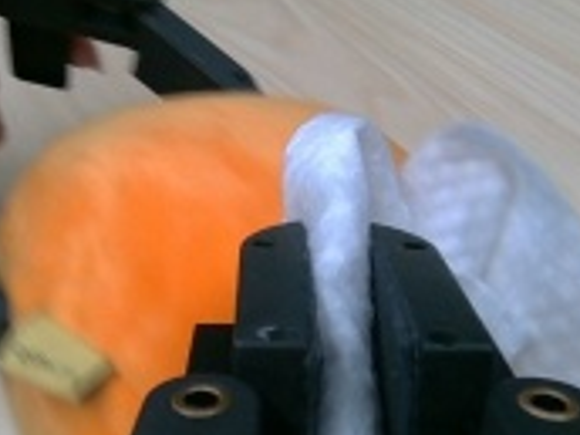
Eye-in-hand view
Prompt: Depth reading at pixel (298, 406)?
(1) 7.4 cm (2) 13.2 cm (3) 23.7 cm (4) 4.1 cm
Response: 1

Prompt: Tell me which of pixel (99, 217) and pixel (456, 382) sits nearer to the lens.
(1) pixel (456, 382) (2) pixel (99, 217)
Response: 1

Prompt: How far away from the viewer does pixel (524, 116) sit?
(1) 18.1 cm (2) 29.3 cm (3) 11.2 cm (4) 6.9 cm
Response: 2

